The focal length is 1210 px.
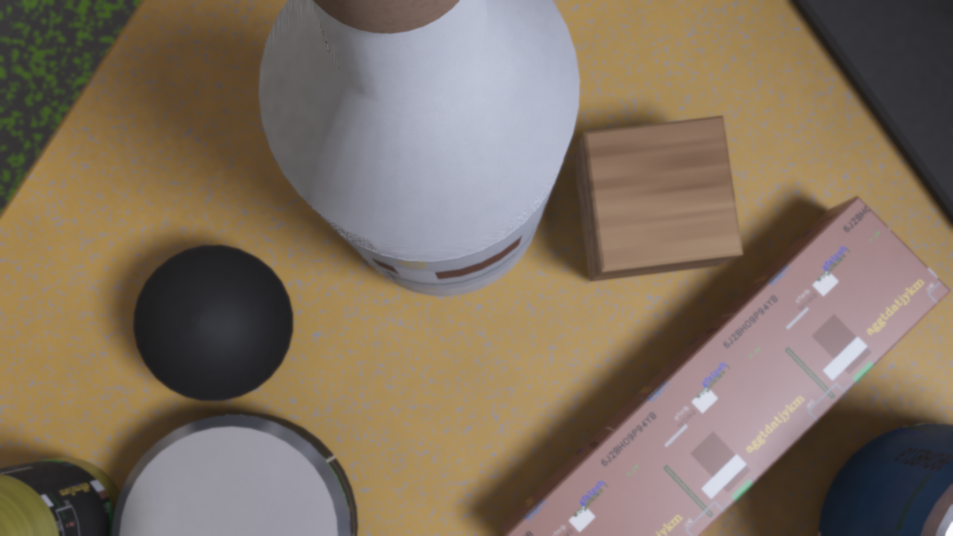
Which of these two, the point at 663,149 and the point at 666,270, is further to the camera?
the point at 666,270

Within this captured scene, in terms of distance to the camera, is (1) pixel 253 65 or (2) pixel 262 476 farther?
(1) pixel 253 65

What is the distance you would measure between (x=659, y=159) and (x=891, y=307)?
0.099m

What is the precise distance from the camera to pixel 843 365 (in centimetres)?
42.9

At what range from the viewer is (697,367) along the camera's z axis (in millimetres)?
429

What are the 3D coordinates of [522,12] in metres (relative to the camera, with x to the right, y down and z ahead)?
(0.010, -0.054, 0.258)

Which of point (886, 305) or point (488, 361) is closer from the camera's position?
point (886, 305)

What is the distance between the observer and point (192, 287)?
0.415 meters

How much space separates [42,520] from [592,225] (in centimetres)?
20.8

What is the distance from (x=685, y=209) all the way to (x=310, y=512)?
16.9 cm

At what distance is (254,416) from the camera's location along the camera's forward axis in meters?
0.435

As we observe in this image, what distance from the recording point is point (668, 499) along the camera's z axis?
0.425 m

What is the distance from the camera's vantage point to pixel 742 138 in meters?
0.474

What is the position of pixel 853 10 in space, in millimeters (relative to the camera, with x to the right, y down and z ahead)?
(146, -100, 468)

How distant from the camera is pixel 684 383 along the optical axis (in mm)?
429

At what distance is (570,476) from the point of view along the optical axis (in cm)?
42.6

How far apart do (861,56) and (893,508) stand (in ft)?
0.585

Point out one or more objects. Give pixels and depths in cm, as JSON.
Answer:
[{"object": "ball", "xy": [213, 322], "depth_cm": 41.2}]
